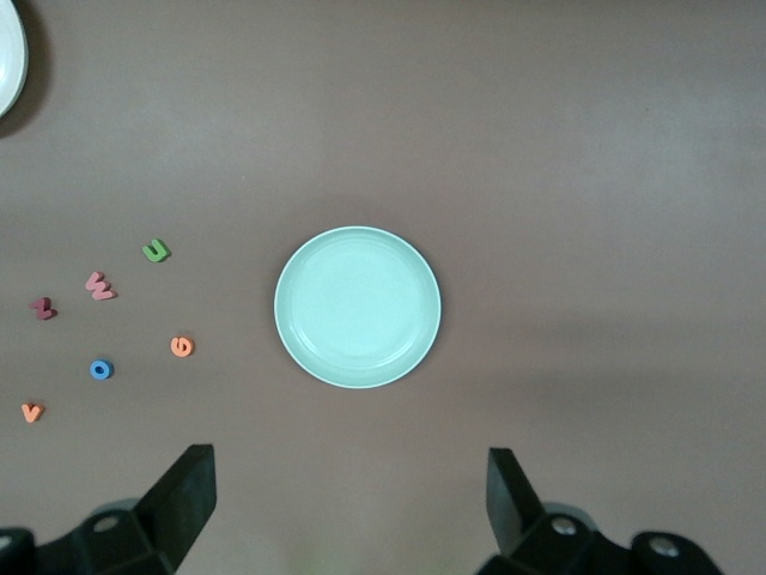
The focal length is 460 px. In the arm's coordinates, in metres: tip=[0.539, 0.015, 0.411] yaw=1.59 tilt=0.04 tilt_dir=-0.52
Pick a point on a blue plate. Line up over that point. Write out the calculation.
Blue plate: at (357, 302)
Where the gripper would land: (380, 288)
Offset right in the image ≈ -0.029 m
Offset up in the image ≈ -0.017 m
Image right, in the arm's axes = (cos(yaw), sin(yaw)) = (cos(1.59), sin(1.59)) = (-0.019, 1.000)
Image up, in the arm's axes = (-sin(yaw), cos(yaw)) = (-1.000, -0.019)
Move = offset right × image right + offset up × image up = -0.029 × (-0.019, 1.000) + (-0.017) × (-1.000, -0.019) = (0.018, -0.029) m
Target = tip + move = (0.539, 0.015) + (0.018, -0.029) = (0.557, -0.014) m
Distance to move = √(0.018² + (-0.029)²) = 0.034 m
Lined up already (within 0.02 m)? 0.034 ≥ 0.02, so no
